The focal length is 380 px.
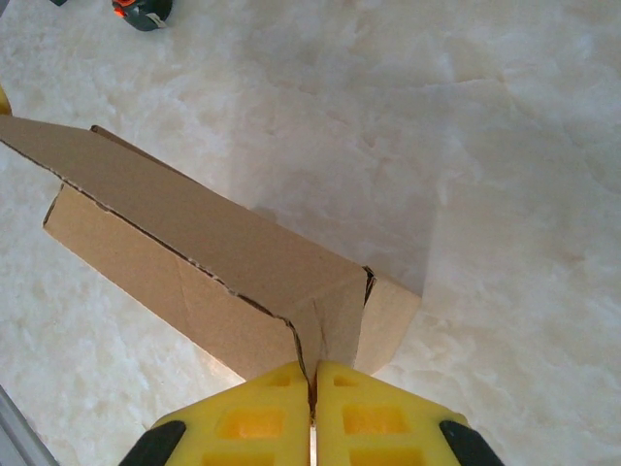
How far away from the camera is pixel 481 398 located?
0.750 ft

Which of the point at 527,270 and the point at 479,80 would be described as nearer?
the point at 527,270

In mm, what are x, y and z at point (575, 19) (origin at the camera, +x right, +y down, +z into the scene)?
(175, -143, 250)

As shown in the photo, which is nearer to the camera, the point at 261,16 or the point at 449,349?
the point at 449,349

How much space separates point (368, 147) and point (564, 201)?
13.3 centimetres

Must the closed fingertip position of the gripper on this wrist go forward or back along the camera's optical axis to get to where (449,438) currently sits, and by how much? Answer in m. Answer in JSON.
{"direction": "back", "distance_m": 0.035}

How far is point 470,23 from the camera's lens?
27.5cm

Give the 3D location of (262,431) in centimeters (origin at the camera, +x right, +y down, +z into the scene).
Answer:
(-0.9, 3.6, 7.1)

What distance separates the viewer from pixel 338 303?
99mm

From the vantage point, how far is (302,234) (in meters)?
0.292

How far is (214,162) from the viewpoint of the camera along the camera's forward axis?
335mm

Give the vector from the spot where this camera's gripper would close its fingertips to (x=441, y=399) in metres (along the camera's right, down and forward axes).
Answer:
(0.081, 0.066, 0.143)

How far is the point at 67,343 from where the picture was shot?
1.172 feet

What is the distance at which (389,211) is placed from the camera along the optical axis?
27.1 centimetres

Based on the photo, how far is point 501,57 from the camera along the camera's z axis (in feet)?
0.862

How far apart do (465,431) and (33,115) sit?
551mm

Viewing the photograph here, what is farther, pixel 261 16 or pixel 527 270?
pixel 261 16

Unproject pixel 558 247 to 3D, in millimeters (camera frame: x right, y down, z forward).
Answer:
(150, 6, 229)

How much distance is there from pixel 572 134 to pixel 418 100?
0.102 m

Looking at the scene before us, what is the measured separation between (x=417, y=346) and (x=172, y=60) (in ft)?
1.144

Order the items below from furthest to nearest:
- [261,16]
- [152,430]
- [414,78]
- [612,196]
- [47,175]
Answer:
[47,175], [261,16], [414,78], [612,196], [152,430]

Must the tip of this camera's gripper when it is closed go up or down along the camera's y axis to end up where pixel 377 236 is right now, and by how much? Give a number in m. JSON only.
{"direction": "up", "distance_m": 0.036}

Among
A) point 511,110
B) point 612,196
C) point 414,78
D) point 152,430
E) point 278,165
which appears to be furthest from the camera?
point 278,165

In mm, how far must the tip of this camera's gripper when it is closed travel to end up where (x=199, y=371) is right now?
237

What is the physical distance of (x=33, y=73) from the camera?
0.462 metres

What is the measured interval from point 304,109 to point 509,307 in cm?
21.1

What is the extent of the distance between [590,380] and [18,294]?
0.498 m
